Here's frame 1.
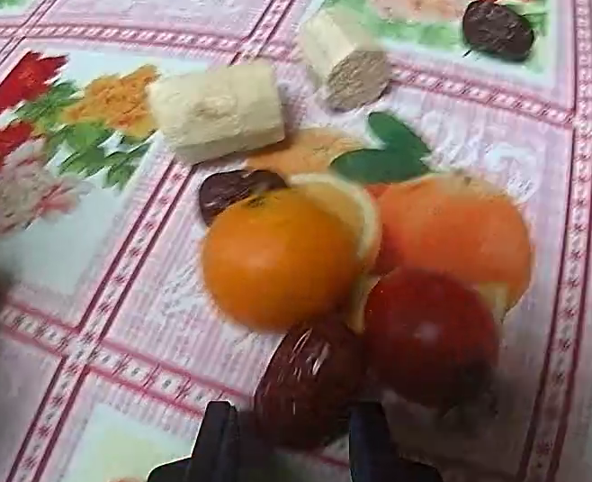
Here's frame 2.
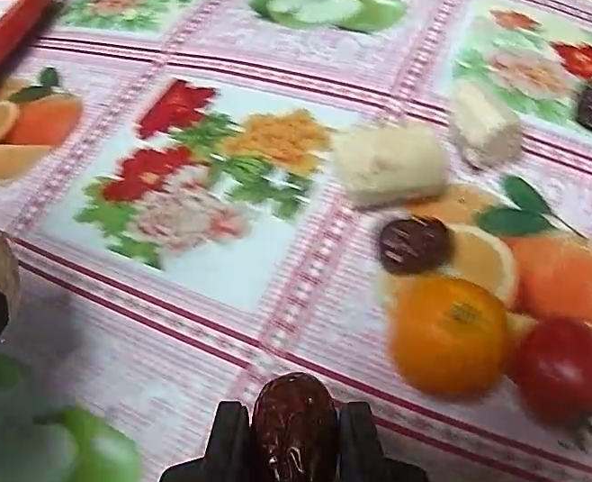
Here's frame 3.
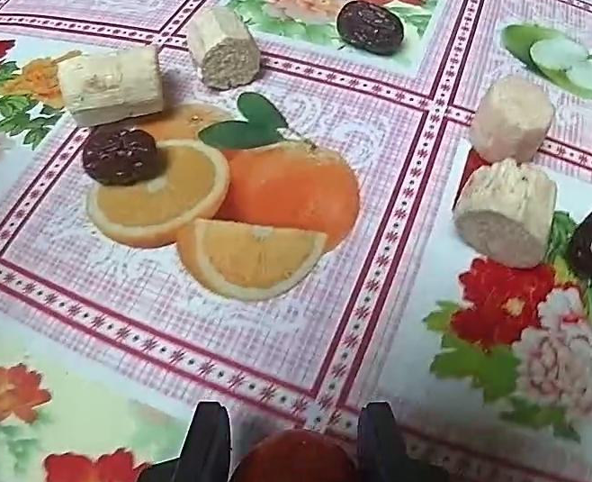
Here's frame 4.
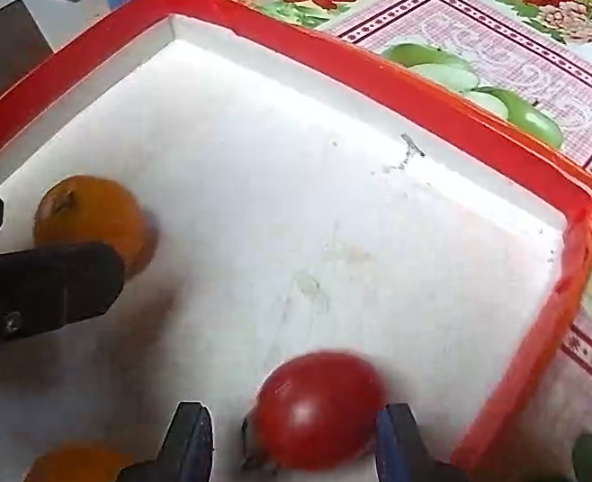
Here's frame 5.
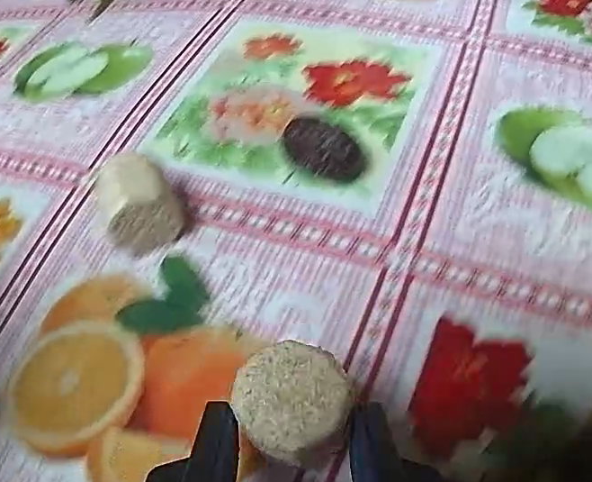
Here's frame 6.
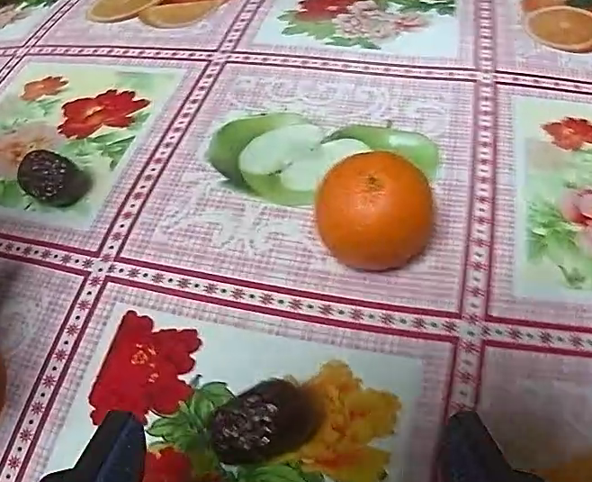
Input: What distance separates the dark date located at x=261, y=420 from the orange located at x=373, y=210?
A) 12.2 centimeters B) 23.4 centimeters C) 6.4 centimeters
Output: C
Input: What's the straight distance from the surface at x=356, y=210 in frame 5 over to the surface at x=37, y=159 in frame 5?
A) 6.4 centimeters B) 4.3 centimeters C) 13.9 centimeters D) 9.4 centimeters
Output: C
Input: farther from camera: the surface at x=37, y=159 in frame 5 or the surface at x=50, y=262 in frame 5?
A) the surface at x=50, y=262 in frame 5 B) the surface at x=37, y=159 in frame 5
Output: B
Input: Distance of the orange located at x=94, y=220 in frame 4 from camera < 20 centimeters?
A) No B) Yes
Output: B
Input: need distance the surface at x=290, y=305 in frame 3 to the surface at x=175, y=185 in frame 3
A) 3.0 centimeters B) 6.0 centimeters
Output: B
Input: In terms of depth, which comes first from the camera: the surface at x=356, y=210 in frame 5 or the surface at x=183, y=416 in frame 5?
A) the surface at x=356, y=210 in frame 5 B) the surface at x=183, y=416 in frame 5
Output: B
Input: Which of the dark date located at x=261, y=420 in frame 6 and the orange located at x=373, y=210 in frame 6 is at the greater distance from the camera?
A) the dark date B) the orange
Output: B
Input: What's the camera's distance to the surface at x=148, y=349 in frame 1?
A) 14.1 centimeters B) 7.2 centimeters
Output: A
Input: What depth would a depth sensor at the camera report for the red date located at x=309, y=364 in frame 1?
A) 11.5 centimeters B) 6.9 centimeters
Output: A
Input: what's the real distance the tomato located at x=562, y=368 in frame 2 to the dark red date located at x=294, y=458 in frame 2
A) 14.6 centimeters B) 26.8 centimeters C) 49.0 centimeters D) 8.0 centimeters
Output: D
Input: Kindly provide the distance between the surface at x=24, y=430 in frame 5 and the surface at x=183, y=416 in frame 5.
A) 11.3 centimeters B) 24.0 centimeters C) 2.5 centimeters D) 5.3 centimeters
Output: D
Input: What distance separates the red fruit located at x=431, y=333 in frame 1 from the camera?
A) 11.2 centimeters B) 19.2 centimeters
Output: A
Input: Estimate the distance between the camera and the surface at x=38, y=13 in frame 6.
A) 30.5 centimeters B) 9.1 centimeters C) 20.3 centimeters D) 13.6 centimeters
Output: A
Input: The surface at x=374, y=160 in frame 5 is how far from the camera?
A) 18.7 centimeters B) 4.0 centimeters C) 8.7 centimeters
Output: A
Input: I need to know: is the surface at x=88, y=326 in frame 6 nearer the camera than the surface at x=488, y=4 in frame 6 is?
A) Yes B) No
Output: A
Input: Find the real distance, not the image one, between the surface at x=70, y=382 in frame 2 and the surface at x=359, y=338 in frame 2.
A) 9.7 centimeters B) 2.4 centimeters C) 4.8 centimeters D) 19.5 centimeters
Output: A
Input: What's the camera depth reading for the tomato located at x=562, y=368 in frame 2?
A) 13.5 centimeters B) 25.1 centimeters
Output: A
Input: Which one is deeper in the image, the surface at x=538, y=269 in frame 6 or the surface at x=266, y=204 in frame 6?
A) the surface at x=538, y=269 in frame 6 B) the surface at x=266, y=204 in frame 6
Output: B
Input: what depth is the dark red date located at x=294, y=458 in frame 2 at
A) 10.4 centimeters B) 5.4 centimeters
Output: A
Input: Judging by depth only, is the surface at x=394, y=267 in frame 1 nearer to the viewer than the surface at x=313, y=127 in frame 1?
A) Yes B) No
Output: A
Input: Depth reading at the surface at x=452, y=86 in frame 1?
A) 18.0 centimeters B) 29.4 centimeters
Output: A
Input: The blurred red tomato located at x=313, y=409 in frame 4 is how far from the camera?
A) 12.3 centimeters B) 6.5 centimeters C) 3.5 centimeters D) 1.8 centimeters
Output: A
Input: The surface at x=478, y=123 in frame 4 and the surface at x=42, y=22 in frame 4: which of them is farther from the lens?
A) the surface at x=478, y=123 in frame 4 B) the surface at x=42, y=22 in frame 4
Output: B
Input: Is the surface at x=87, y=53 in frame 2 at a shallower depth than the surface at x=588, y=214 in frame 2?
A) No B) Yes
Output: A
